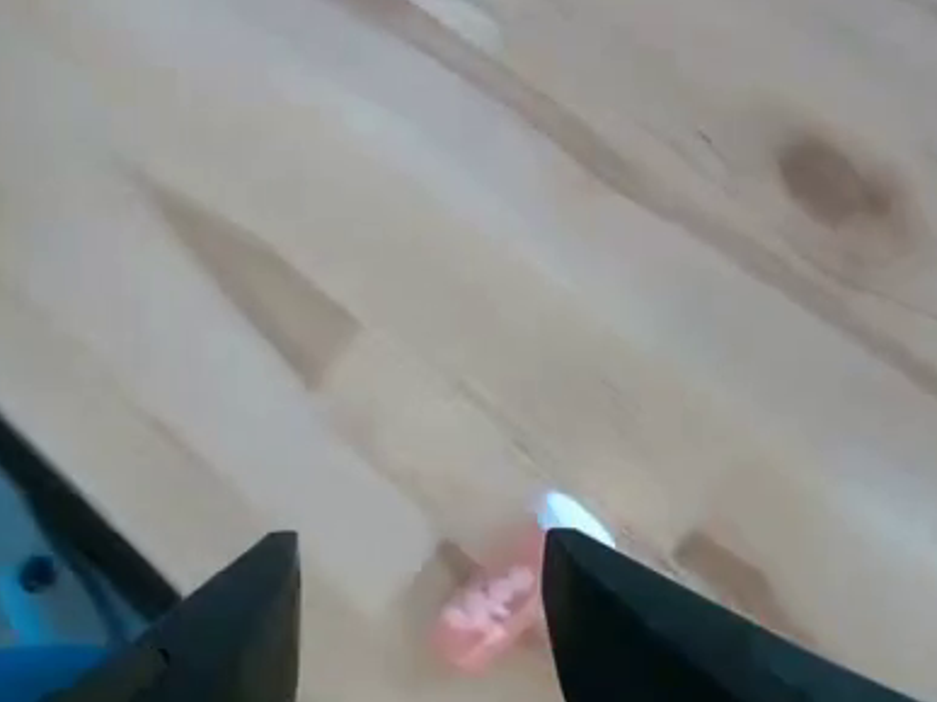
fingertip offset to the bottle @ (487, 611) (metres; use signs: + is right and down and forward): (0.03, 0.09, 0.13)
